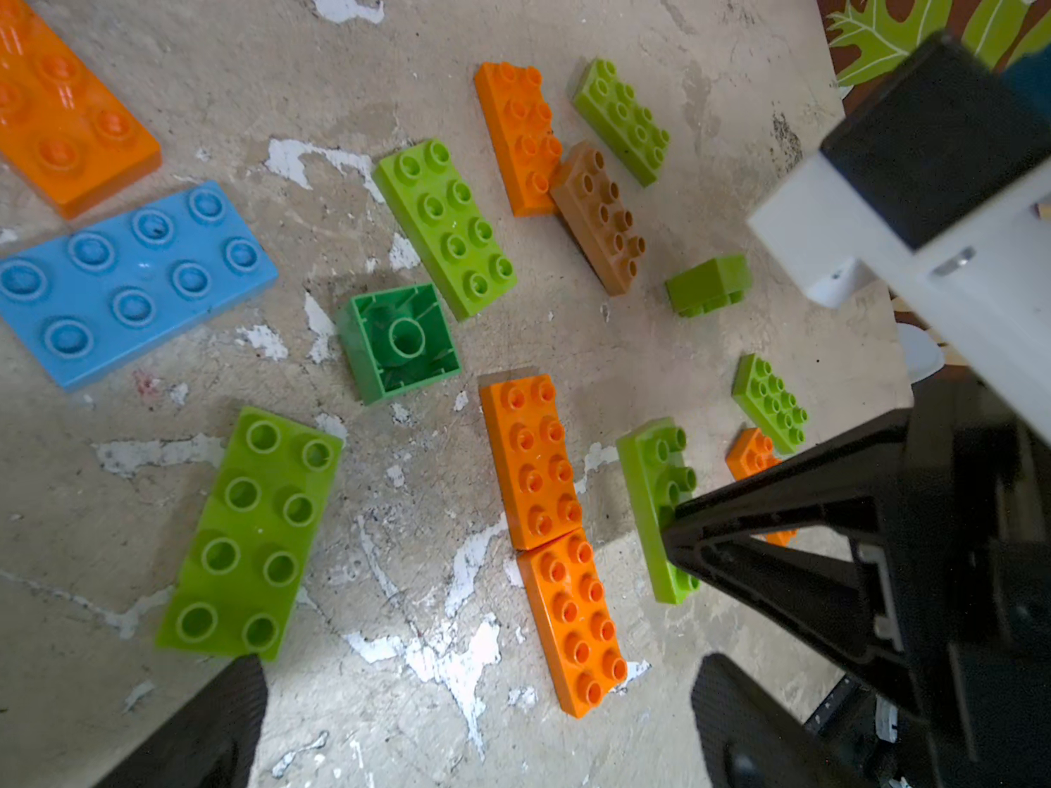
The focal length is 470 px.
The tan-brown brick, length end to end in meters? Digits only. 0.066
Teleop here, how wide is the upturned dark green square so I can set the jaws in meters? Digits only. 0.037
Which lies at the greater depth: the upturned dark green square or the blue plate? upturned dark green square
